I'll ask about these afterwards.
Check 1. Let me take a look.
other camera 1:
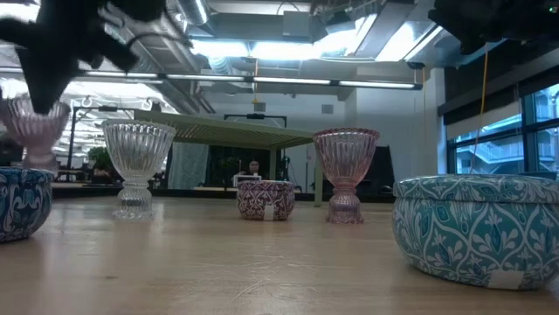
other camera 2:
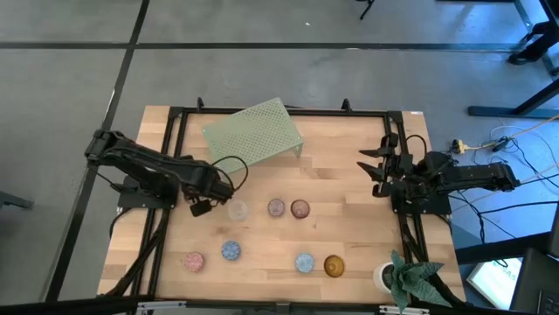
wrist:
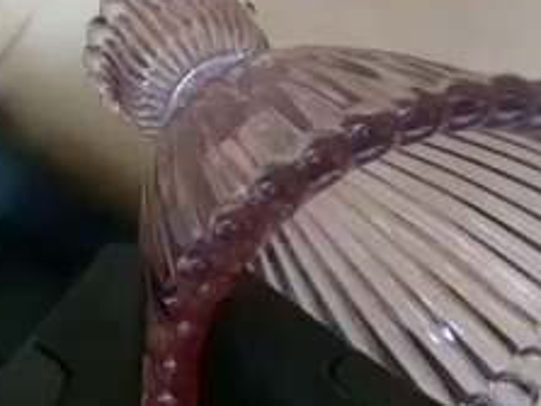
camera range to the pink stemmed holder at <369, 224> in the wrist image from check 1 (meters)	0.148
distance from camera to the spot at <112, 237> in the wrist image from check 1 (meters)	0.246
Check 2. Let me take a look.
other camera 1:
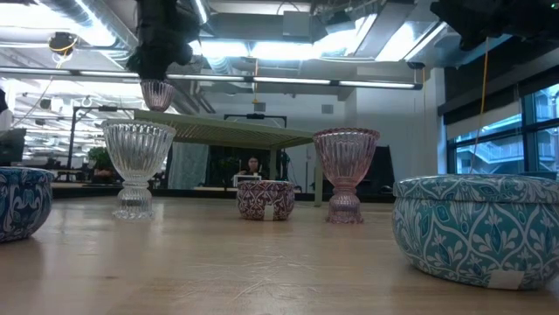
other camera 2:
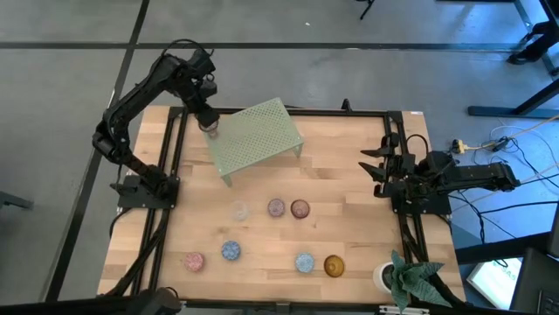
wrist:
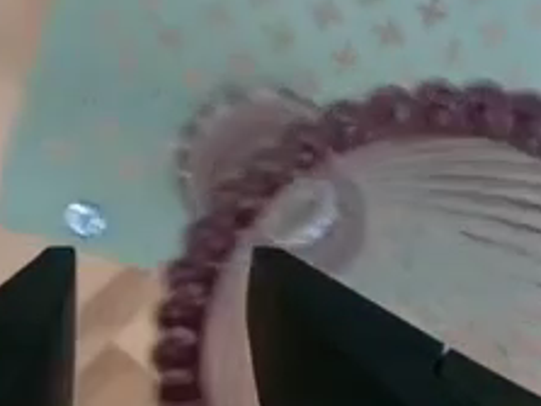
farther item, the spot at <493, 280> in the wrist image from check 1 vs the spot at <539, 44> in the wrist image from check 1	spot at <539, 44> in the wrist image from check 1
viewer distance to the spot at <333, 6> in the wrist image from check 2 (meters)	0.194
